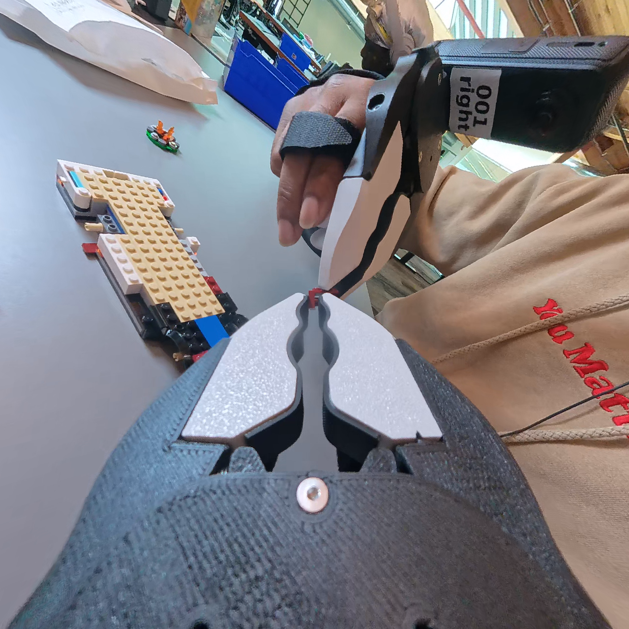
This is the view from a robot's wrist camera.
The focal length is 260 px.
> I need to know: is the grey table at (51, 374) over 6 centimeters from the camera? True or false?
True
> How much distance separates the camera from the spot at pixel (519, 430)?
19.1 centimeters
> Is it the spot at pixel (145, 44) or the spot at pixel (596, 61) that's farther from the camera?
The spot at pixel (145, 44)
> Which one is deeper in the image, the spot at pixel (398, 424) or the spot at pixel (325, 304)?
The spot at pixel (325, 304)
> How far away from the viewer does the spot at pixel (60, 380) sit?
12.5 centimeters
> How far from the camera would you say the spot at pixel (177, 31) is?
75.4 centimeters
